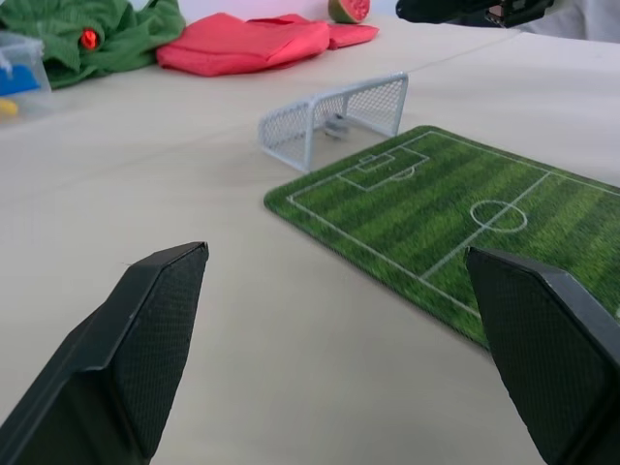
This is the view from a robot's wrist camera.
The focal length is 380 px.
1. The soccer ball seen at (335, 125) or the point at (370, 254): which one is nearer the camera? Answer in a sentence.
For the soccer ball seen at (335, 125) versus the point at (370, 254), closer to the camera is the point at (370, 254).
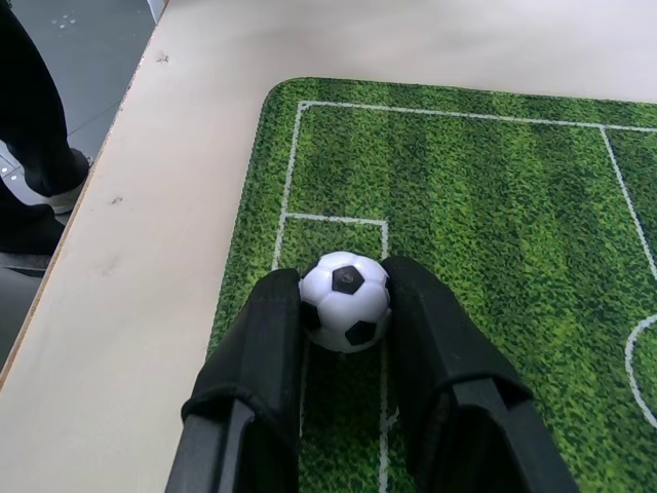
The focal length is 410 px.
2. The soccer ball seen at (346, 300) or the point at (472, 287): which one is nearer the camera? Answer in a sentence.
For the soccer ball seen at (346, 300) versus the point at (472, 287), closer to the camera is the soccer ball seen at (346, 300).
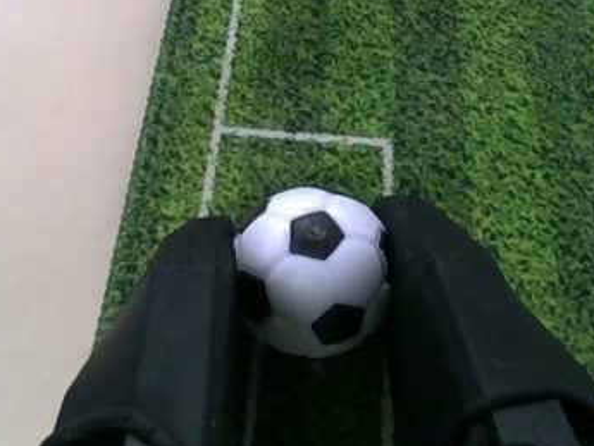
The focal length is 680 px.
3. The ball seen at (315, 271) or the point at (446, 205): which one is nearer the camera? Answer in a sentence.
For the ball seen at (315, 271) versus the point at (446, 205), closer to the camera is the ball seen at (315, 271).
